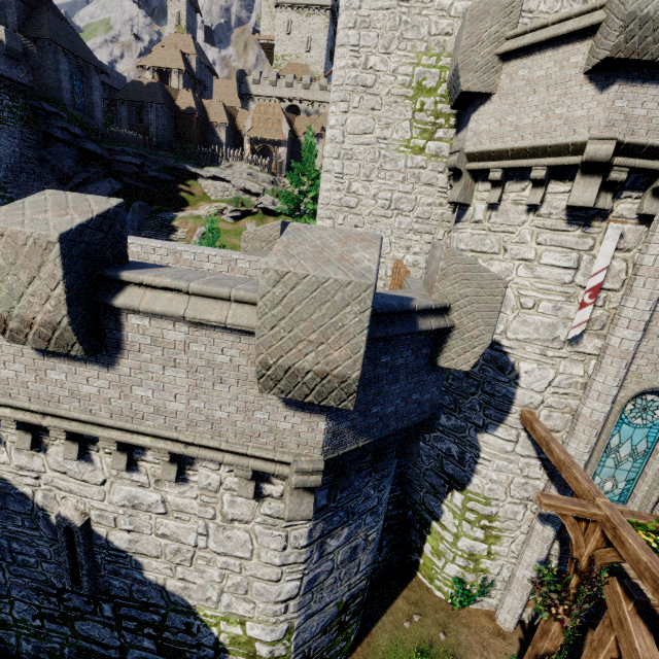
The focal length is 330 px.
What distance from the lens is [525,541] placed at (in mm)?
10195

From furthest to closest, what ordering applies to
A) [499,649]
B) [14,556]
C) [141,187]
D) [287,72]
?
[287,72] → [141,187] → [499,649] → [14,556]

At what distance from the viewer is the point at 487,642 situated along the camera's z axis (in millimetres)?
10570

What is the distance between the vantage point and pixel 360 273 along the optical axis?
3.81 metres

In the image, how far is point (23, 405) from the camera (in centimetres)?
563

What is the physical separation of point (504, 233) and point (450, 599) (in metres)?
12.4

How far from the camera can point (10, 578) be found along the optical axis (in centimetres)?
796

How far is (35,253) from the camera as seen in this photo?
4266mm

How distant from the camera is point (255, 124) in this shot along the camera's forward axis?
153 feet

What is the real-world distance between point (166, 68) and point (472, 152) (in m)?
55.3

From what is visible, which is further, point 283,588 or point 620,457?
point 620,457

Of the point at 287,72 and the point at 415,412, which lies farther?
the point at 287,72

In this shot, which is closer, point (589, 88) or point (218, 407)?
point (218, 407)

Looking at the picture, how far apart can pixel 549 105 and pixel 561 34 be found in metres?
1.30

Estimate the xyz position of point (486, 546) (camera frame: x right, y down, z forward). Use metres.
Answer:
(5.10, 7.05, 10.71)

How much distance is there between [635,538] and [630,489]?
5905 millimetres

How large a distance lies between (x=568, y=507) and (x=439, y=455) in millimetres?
5444

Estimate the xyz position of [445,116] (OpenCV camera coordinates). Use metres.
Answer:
(3.66, -6.72, 10.41)

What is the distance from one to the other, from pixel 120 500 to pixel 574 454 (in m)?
11.1

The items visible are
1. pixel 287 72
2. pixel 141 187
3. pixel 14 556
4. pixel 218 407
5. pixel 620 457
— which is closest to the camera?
pixel 218 407

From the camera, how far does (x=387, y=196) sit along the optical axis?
1128cm

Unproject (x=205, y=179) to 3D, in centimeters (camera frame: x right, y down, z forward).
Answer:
(-1569, -1894, 4166)

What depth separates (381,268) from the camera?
39.3 feet
